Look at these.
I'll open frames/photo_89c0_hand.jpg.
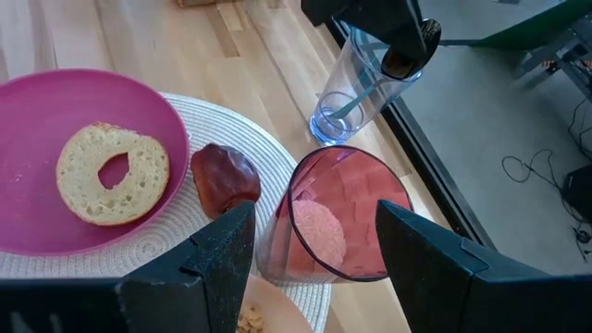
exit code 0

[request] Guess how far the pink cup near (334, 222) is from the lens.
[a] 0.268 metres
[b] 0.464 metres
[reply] a
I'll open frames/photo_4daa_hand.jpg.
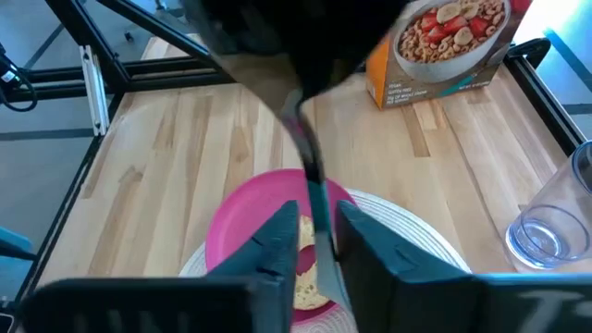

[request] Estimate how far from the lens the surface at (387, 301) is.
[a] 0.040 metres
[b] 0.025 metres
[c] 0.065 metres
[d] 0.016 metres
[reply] c
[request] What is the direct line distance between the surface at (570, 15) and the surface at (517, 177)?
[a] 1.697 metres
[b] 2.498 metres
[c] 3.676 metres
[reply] b
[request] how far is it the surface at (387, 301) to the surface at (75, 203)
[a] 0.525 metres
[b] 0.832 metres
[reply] a
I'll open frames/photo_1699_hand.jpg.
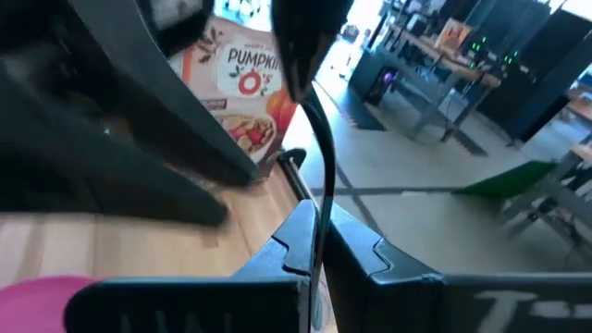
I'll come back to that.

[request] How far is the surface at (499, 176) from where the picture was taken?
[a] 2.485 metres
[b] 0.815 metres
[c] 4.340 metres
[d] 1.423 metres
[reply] a
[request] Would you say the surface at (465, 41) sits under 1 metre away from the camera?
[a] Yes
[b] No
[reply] b
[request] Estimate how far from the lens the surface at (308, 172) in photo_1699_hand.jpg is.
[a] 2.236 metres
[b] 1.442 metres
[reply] a
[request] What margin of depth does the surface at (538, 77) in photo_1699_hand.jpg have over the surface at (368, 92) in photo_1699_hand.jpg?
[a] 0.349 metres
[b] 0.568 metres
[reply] b
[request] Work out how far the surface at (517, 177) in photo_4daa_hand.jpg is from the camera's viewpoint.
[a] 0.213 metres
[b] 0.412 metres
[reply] b
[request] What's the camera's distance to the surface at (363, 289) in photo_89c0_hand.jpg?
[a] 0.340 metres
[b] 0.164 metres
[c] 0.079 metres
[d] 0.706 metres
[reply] a
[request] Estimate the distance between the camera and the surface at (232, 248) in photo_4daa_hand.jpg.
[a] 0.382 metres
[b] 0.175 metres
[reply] a
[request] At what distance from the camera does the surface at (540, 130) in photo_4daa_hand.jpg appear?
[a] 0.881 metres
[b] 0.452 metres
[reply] b
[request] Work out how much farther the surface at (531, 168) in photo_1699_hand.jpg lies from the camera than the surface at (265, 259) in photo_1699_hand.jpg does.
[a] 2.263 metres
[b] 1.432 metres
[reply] a
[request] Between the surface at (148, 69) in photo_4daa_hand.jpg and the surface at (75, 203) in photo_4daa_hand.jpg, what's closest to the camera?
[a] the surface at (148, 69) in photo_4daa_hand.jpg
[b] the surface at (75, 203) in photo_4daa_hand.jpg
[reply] b
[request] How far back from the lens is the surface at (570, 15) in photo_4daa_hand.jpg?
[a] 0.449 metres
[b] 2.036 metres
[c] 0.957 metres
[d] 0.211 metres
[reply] b
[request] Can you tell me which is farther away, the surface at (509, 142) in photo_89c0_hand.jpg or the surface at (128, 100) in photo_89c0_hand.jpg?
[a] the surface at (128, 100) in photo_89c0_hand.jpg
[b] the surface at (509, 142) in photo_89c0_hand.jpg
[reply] b
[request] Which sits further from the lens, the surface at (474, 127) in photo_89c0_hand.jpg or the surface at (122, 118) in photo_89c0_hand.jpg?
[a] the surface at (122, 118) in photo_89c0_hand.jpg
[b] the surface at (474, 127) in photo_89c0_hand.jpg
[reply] b
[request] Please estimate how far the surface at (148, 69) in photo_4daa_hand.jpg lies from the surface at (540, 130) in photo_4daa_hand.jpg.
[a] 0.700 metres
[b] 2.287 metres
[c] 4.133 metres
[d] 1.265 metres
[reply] a
